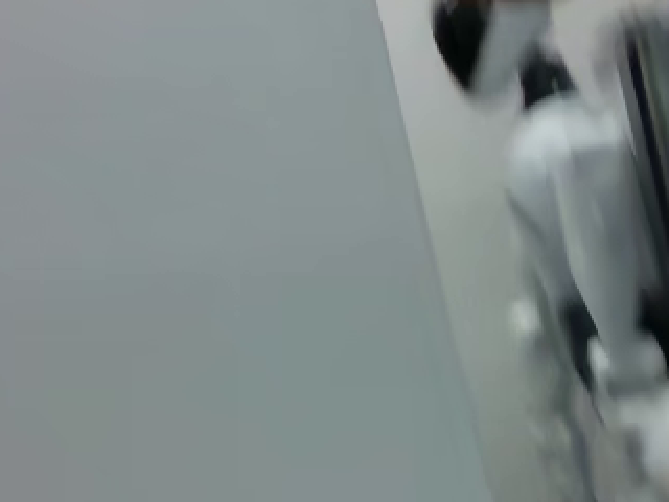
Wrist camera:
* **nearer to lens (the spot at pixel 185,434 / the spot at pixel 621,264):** The spot at pixel 185,434.
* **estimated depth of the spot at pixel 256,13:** 72.2 centimetres.
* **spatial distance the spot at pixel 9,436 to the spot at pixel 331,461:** 18.4 centimetres.
